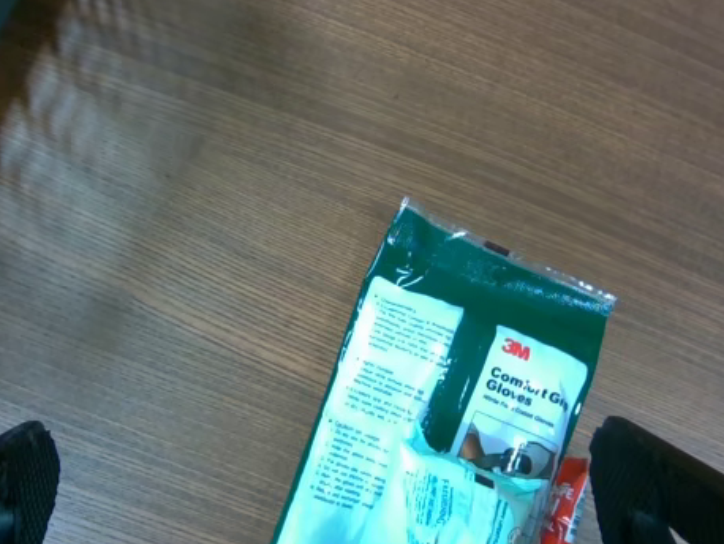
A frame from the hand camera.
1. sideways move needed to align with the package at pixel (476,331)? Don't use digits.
eight centimetres right
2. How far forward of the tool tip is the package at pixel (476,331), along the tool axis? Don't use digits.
sixteen centimetres
